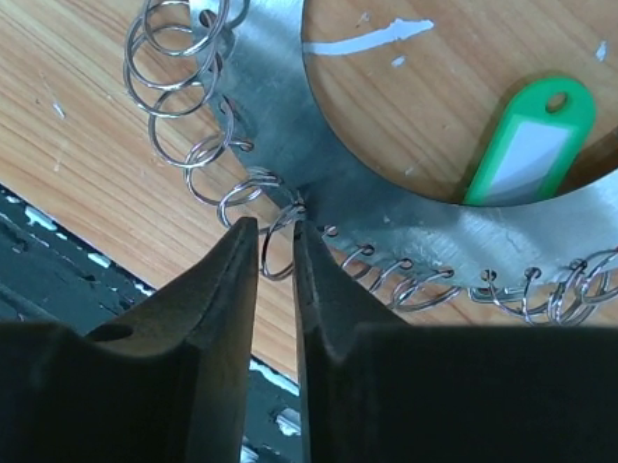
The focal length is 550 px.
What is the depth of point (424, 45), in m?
0.13
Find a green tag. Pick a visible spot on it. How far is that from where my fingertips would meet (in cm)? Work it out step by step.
Where the fingertips would meet: pixel (274, 233), depth ≈ 14.9 cm
Green tag: pixel (545, 126), depth ≈ 13.3 cm
Ahead = object depth - fingertip depth = 13.3 - 14.9 = -1.6 cm
Right of the fingertips ≈ 6.8 cm
Down from the fingertips ≈ -2.8 cm
Total distance = sqrt(ahead^2 + right^2 + down^2) = sqrt((-1.6)^2 + 6.8^2 + (-2.8)^2) = 7.5 cm
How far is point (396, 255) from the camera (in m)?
0.16
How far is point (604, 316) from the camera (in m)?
0.17
